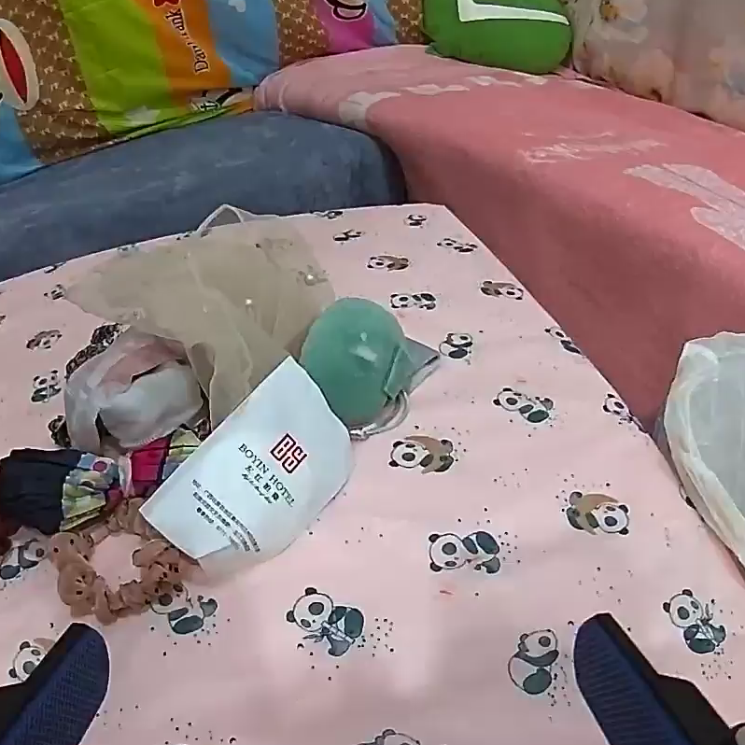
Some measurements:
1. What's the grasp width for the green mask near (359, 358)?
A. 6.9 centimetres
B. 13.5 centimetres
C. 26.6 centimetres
A.
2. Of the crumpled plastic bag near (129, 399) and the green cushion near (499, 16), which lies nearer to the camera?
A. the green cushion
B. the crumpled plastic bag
B.
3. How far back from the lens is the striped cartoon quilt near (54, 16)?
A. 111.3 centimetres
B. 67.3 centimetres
B.
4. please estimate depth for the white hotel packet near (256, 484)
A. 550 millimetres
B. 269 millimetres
B.
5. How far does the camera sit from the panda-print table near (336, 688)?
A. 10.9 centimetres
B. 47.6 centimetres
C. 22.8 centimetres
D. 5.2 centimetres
C.
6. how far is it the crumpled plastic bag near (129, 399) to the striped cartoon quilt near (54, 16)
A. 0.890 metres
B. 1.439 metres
A.
